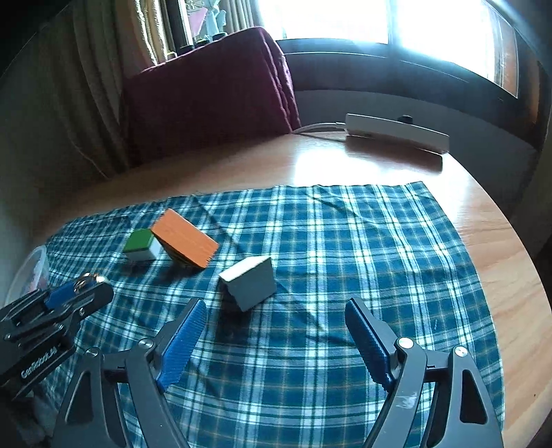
what's the real distance the spot at (237, 347) to the spot at (298, 262)
a. 4.4 cm
b. 8.0 cm
c. 14.5 cm
b.
Judging from the image, how far is the spot at (298, 384) from the spot at (187, 139)?
a. 49.1 cm
b. 24.5 cm
a.
How far is the spot at (146, 119) away from the spot at (356, 102)?
a. 90.5 cm
b. 54.7 cm
b.
is the camera less than 40 cm away from the spot at (298, 262)
a. Yes
b. No
a.
Is the spot at (267, 349) more distant from the camera than 20 cm?
a. No
b. Yes
a.
Does the spot at (146, 119) or the spot at (237, 347) sit farther from the camera?
a. the spot at (237, 347)
b. the spot at (146, 119)
b.
What depth would a depth sensor at the camera report for the spot at (356, 102)?
a. 6.5 cm
b. 23.9 cm
c. 45.6 cm
d. 12.5 cm
c.
What's the range from the camera to the spot at (298, 384)?
a. 31.3 cm
b. 18.4 cm
c. 10.8 cm
c.
